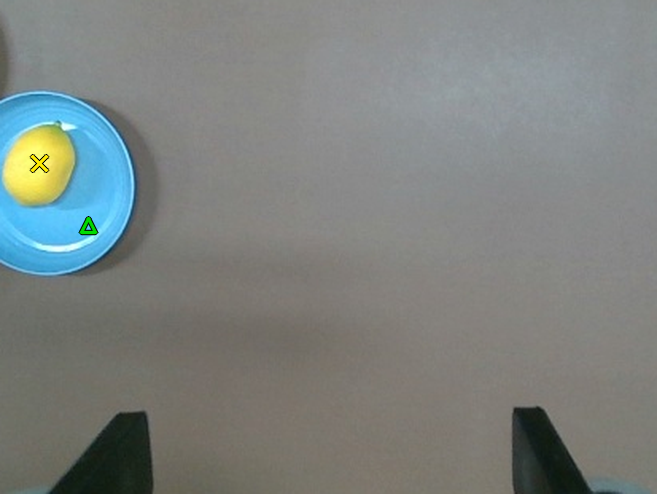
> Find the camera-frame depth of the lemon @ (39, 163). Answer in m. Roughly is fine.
0.62 m
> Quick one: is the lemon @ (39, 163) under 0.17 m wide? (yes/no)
yes
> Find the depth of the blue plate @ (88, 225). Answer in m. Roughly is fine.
0.67 m
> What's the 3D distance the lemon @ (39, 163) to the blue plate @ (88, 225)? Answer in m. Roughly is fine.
0.09 m
